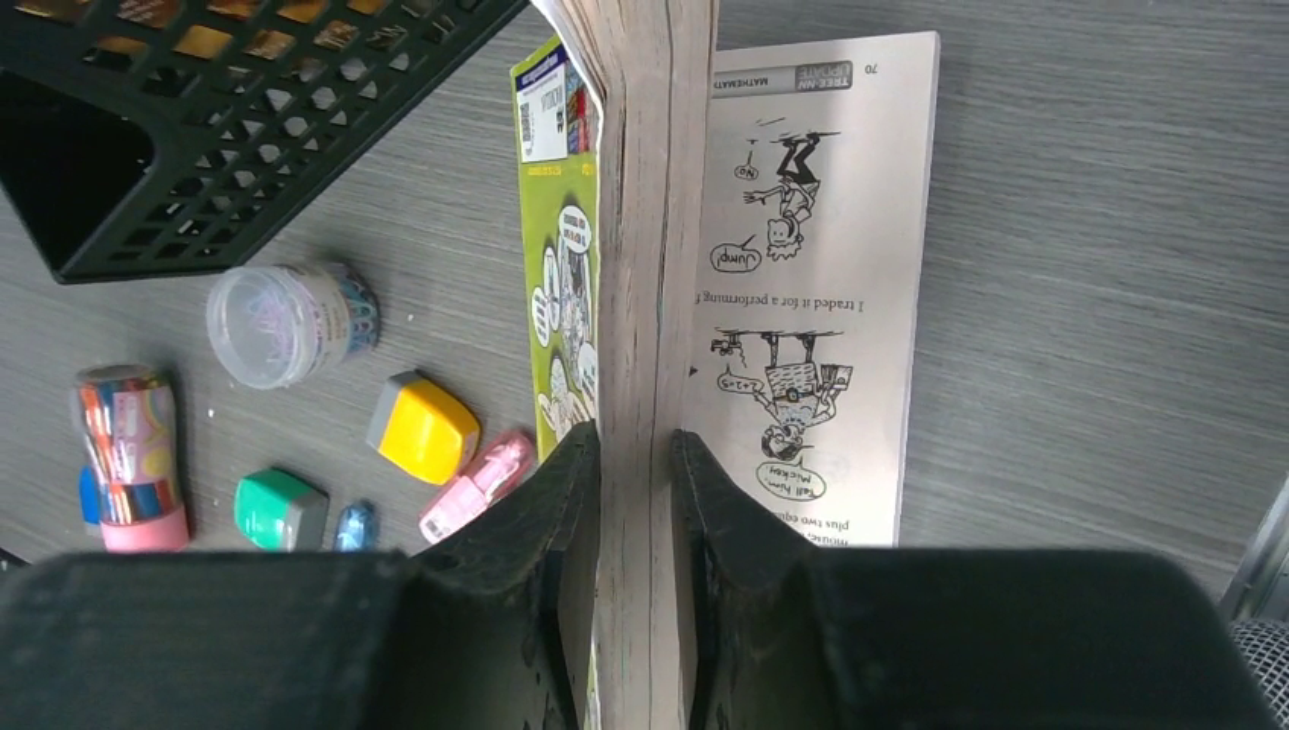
**Question:** Which way should the gripper drift, right or left, to bump into the green eraser seen at (280, 505)?
(A) right
(B) left
**Answer:** (B)

**Question:** Trimming one side off the image so that the yellow eraser seen at (423, 432) is cut out, which side goes, the right or left?
(A) right
(B) left
**Answer:** (B)

